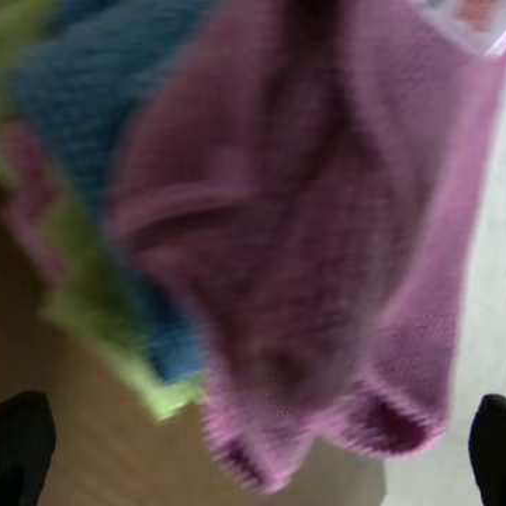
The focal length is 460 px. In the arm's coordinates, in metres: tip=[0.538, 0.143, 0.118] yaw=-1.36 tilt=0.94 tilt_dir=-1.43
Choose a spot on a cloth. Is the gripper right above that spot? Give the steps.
Cloth: pixel (300, 182)
Spot straight below the gripper: (69, 304)
Offset right in the picture ~ 0.035 m
Offset up in the picture ~ 0.039 m
Picture right, in the arm's axes = (cos(yaw), sin(yaw)) = (cos(-1.36), sin(-1.36)) = (0.209, -0.978)
Picture up, in the arm's axes = (-sin(yaw), cos(yaw)) = (0.978, 0.209)
Move = offset right * picture right + offset up * picture up = 0.035 * (0.209, -0.978) + 0.039 * (0.978, 0.209) = (0.045, -0.026) m
New position = tip + move = (0.538, 0.143) + (0.045, -0.026) = (0.583, 0.117) m
Length of the move = sqrt(0.045**2 + (-0.026)**2) = 0.052 m
Lined up (within 0.02 m)? 0.052 >= 0.02, so no
